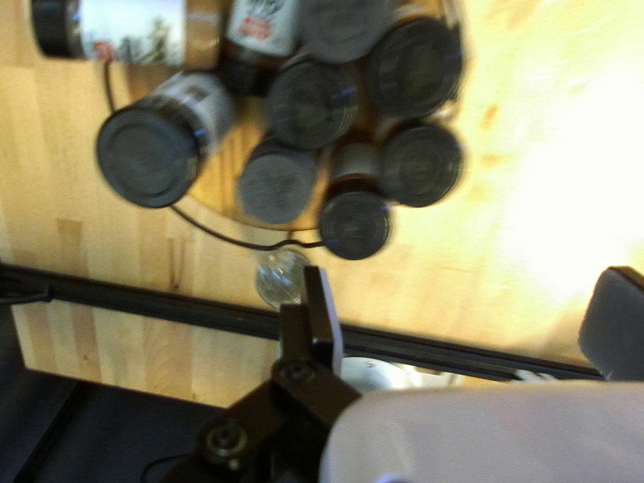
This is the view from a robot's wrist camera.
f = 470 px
The real-world width of the labelled jar at (311,101) is close to 4.5 centimetres.
To fit around the small spice jar at (278,176), the fingers should spread 3.8 centimetres.
The camera depth at the small spice jar at (278,176) is 25.1 centimetres.
